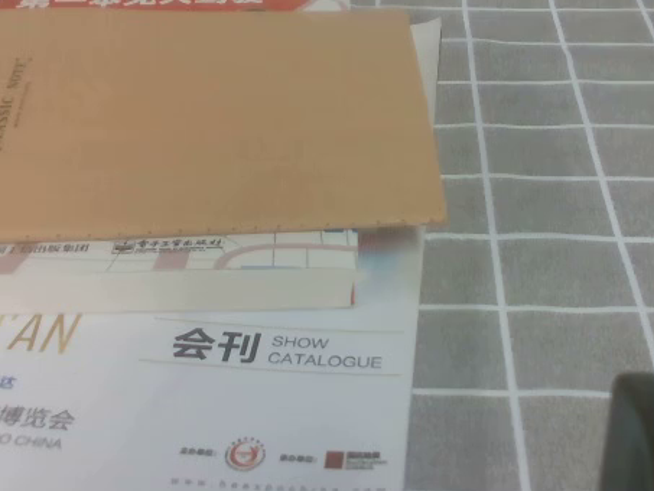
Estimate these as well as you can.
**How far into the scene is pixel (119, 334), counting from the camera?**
approx. 0.285 m

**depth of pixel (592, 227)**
approx. 0.329 m

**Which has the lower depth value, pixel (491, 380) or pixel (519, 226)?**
pixel (491, 380)

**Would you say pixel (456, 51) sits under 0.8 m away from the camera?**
yes

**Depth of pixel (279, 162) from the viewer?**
approx. 0.307 m

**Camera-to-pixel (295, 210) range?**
approx. 0.290 m

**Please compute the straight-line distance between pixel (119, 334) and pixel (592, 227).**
approx. 0.177 m

